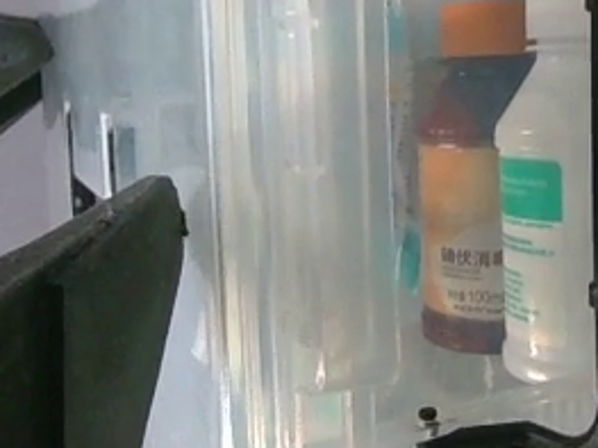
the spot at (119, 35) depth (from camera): 20.8 cm
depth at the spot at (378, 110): 13.3 cm
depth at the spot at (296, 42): 13.1 cm
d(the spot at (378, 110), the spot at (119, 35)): 9.5 cm
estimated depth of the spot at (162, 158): 18.1 cm
